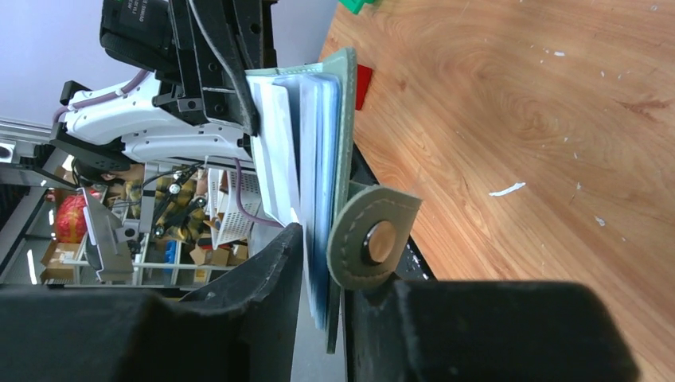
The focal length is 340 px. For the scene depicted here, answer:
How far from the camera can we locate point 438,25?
378 mm

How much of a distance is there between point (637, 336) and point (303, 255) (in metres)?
0.20

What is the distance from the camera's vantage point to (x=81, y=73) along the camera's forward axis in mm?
695

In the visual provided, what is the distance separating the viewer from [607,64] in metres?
0.22

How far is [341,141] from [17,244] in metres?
5.19

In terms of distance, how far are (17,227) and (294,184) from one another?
16.904 ft

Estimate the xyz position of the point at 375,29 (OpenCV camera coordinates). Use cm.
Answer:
(6.3, -24.1, 51.5)

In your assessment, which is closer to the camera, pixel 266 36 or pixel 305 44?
pixel 266 36

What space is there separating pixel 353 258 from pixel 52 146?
3.042 feet

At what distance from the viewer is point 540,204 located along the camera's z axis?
24.6 cm

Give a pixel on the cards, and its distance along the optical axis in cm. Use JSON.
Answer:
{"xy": [280, 151], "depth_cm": 18.6}

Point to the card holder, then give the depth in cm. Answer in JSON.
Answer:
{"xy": [346, 95], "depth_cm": 9.5}

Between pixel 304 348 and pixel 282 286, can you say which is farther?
pixel 304 348

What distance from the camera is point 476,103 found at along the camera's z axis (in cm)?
31.4

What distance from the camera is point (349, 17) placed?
2.002ft

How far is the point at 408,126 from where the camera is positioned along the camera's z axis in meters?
0.41

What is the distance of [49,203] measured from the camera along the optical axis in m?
4.17

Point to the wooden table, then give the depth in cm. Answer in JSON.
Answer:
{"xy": [517, 119], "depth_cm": 27.3}

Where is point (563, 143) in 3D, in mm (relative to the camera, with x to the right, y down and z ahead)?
(161, -32, 236)

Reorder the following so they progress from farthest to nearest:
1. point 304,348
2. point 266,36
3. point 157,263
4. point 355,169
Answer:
point 157,263, point 304,348, point 355,169, point 266,36
